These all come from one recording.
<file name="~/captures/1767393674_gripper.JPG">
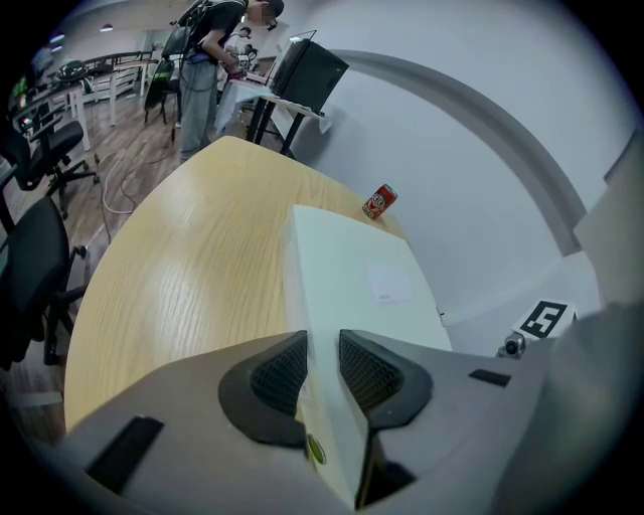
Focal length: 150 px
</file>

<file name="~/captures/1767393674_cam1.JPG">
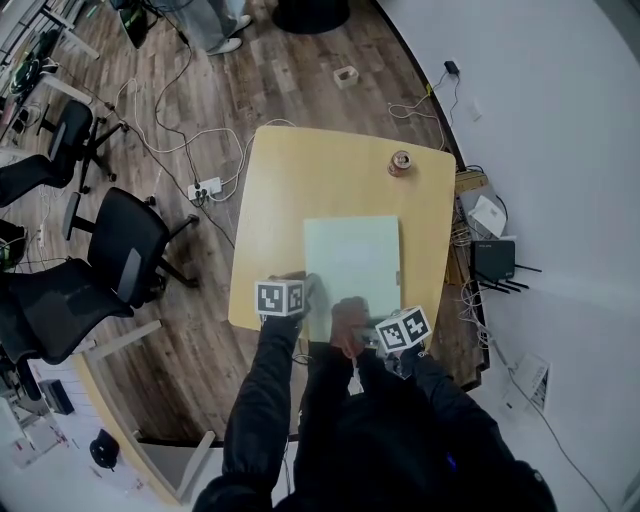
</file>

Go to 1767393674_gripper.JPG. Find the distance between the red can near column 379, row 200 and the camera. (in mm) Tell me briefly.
Around 358mm.
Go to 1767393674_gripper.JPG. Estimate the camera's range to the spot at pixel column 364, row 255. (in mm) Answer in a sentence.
That's 182mm.
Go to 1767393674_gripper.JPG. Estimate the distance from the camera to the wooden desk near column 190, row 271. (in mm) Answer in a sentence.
It's 125mm away.
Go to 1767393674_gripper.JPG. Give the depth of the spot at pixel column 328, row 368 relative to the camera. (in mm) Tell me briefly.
Roughly 106mm from the viewpoint.
